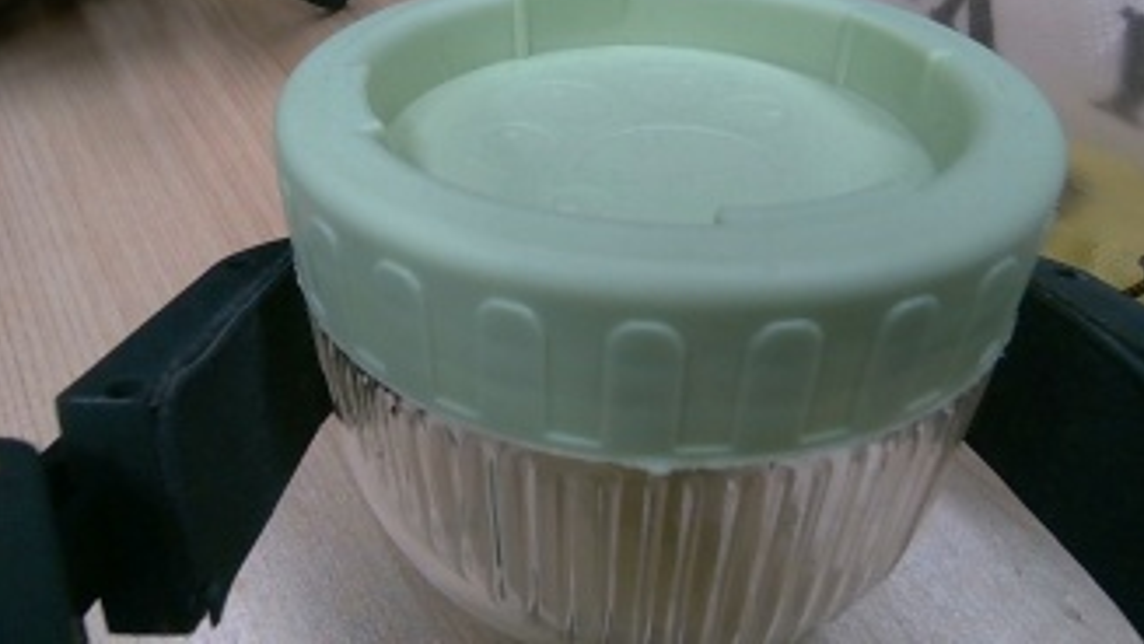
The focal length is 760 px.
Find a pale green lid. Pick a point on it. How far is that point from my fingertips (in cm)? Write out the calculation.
Where the fingertips would meet: at (629, 267), depth ≈ 11.2 cm
Pale green lid: at (669, 173), depth ≈ 8.3 cm
Ahead = object depth − fingertip depth = 8.3 − 11.2 = -2.9 cm
Right of the fingertips ≈ 0.2 cm
Down from the fingertips ≈ -1.2 cm
Straight-line distance = √(ahead² + right² + down²) = √((-2.9)² + 0.2² + (-1.2)²) = 3.1 cm
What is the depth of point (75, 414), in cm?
6.1
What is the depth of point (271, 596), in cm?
13.0
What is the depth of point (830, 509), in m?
0.065
